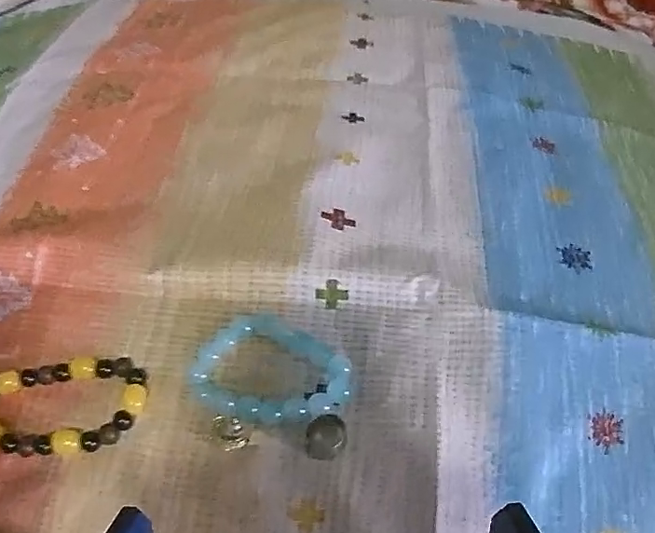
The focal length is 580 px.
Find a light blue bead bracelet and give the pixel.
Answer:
(273, 378)

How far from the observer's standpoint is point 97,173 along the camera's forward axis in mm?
359

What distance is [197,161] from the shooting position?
0.365 meters

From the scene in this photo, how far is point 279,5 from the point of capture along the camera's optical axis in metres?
0.532

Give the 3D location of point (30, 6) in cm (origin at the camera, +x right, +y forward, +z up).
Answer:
(-34.5, 56.9, 32.6)

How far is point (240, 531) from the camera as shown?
213 millimetres

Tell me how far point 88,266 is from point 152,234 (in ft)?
0.133

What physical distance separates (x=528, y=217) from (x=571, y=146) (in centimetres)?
10.4

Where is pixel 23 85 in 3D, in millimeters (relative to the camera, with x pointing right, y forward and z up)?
(-262, 439, 171)

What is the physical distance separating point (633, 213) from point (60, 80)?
0.457 meters

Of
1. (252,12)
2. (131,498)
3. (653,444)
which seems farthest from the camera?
(252,12)

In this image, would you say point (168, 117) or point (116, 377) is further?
point (168, 117)

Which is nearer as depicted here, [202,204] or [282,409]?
[282,409]

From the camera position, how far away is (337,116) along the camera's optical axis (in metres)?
0.400

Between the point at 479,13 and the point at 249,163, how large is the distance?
0.351 meters

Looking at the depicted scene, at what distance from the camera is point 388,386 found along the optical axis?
257 mm

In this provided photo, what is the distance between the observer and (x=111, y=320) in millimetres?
281

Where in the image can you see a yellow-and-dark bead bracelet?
[65, 406]

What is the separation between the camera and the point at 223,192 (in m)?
0.343
